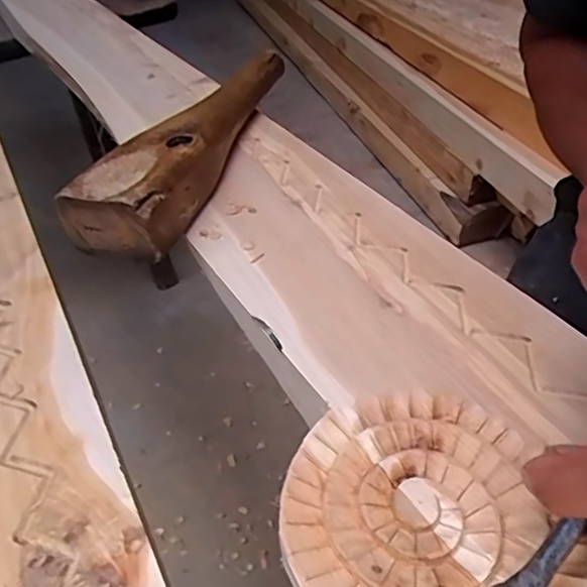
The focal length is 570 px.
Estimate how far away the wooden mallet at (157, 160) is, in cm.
42.9
